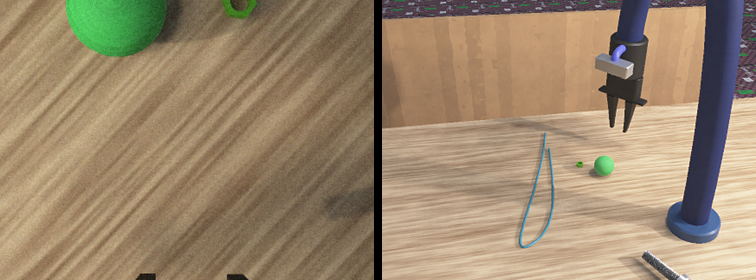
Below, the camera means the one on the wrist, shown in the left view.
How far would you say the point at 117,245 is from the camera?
0.681ft

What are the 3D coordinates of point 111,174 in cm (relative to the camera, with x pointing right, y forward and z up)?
(-3.4, 20.4, -1.5)

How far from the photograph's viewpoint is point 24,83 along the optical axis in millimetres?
196

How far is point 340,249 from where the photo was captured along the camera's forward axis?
0.21 meters

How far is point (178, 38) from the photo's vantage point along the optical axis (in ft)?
0.65

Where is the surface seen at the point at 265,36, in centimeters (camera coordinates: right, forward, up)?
(3.5, 20.2, 4.7)

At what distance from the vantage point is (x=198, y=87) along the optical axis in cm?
20.2

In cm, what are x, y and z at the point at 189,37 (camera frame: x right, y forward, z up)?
(0.1, 19.9, 4.6)

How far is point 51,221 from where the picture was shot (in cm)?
20.4

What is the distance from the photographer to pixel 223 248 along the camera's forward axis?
211mm

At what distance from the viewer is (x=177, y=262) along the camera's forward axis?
0.690 ft

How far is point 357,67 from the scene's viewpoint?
206 millimetres
